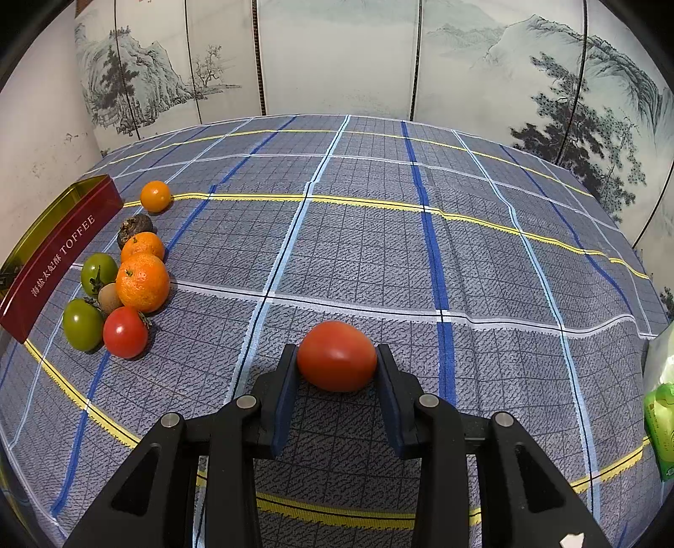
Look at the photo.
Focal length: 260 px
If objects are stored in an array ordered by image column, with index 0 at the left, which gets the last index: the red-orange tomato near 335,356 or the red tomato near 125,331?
the red-orange tomato

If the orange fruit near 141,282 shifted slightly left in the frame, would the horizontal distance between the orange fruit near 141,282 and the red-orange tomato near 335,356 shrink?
no

